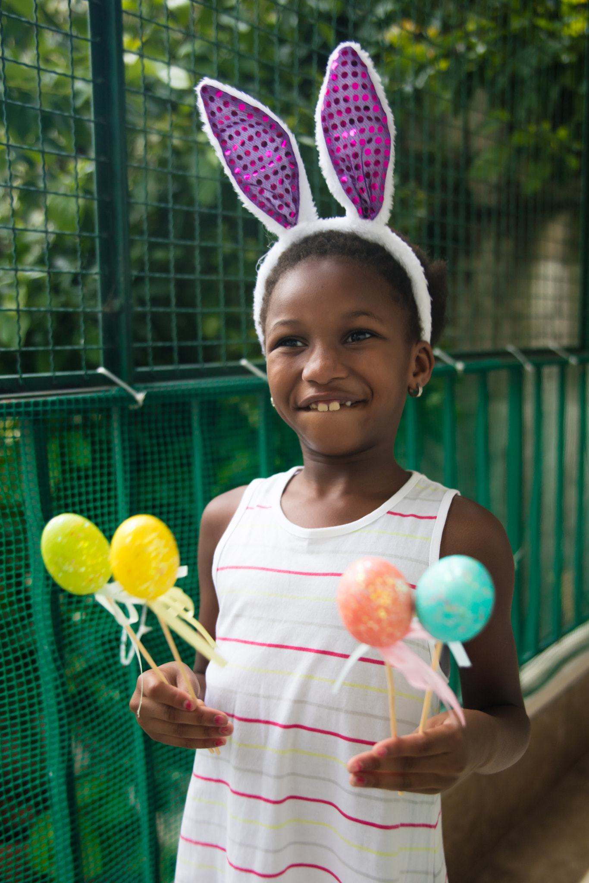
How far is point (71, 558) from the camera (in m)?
0.791
